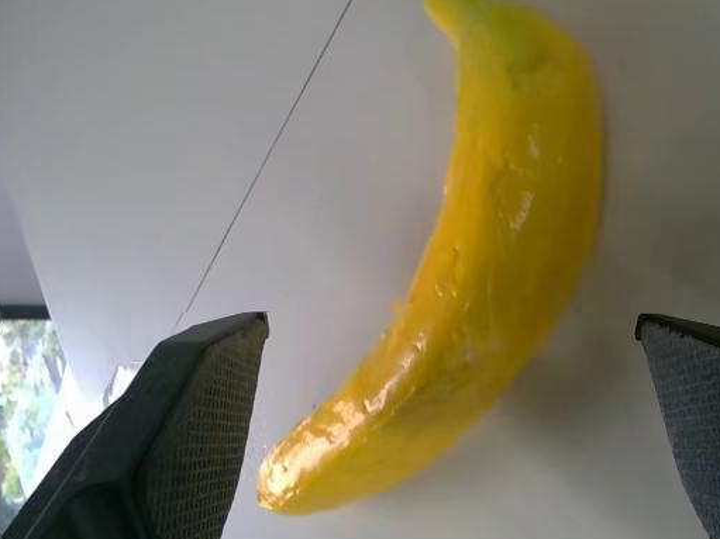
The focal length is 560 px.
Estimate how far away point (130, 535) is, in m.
0.058
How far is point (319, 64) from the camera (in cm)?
18.8
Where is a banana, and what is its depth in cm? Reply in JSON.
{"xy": [458, 262], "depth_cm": 10.5}
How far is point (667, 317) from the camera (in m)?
0.093
